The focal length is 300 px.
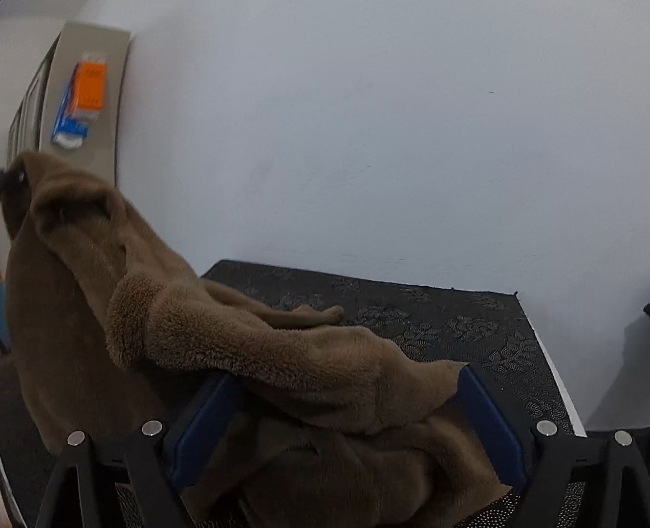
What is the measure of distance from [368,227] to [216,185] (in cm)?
45.3

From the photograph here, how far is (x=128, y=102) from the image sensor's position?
923 mm

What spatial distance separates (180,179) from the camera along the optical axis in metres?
0.867

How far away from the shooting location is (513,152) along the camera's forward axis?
524mm

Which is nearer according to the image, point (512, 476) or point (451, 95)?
point (512, 476)

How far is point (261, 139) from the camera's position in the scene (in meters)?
0.732

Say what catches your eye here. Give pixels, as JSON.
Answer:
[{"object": "dark patterned table", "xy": [442, 323]}]

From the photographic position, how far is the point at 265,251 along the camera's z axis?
2.607 ft

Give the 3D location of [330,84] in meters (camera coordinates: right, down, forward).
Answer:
(0.005, -0.429, 0.636)

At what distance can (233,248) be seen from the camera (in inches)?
32.82

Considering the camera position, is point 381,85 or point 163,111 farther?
point 163,111

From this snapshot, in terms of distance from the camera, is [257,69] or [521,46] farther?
[257,69]

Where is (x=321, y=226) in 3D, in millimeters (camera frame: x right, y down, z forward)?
(-8, -88, 722)

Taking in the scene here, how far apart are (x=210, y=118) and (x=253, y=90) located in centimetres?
16.6

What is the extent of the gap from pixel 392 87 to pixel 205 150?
1.807ft

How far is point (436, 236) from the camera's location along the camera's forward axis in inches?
24.80

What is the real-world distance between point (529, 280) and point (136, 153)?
1315 millimetres

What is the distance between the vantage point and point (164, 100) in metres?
0.842
